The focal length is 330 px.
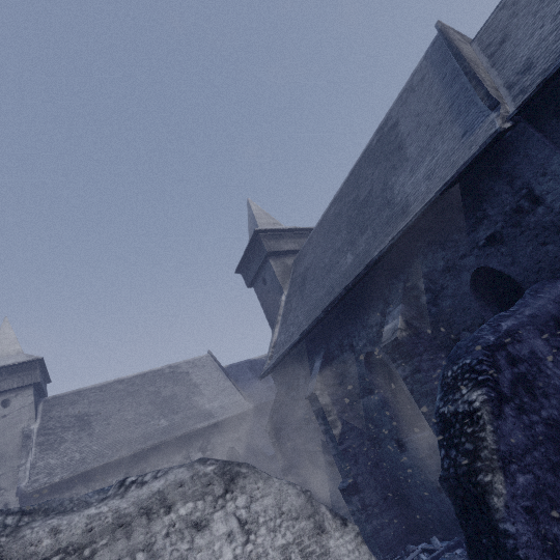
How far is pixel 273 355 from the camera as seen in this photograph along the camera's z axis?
1649cm

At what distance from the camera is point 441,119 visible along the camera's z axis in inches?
358

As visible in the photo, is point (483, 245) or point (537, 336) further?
point (483, 245)

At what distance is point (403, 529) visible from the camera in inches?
385

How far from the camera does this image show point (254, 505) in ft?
11.9

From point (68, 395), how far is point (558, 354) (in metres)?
27.0

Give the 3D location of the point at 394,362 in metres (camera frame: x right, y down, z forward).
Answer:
(2.87, 2.08, 8.45)

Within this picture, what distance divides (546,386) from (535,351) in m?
0.52

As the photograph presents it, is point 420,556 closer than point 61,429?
Yes

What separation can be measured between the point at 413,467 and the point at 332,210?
11.2 metres

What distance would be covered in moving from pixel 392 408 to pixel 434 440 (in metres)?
1.57

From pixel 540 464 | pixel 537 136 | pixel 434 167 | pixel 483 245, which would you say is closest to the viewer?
pixel 540 464

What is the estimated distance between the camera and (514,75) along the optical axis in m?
7.35

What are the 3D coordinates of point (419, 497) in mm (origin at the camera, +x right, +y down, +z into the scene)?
(4009, 6278, 9655)

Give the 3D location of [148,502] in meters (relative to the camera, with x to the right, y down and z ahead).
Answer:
(-1.38, 2.33, 3.39)

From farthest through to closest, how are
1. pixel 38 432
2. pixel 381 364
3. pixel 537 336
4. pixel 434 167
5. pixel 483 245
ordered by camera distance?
1. pixel 38 432
2. pixel 381 364
3. pixel 434 167
4. pixel 483 245
5. pixel 537 336

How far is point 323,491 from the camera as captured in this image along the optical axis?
1378 cm

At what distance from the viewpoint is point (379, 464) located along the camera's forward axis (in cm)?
1067

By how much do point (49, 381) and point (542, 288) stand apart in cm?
3014

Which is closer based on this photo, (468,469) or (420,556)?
(468,469)

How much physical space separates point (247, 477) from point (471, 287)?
654 cm

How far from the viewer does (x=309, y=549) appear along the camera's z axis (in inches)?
140

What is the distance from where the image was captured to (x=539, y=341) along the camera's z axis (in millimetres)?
4897
